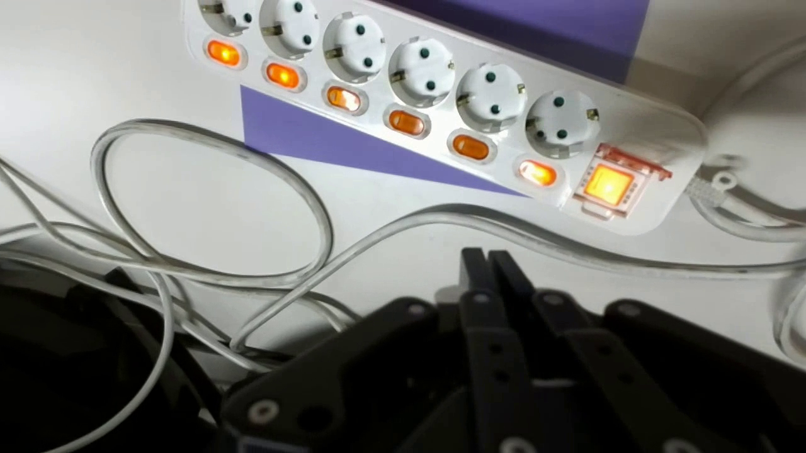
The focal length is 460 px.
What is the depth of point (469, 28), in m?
0.283
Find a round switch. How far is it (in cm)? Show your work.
Pixel: (537, 173)
Opposite edges: (520, 164), (555, 181)
Span in pixels = sqrt((555 - 520)^2 + (181 - 164)^2) = 39 px
Physical span ≈ 2.3 cm
Distance = focal length * physical span / span in pixels = 460 * 2.3 / 39 = 27.1 cm
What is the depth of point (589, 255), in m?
0.321
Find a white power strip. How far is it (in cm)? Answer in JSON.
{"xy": [677, 138], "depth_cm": 24.3}
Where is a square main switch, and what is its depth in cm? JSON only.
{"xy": [608, 184], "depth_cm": 26.4}
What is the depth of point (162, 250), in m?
0.434
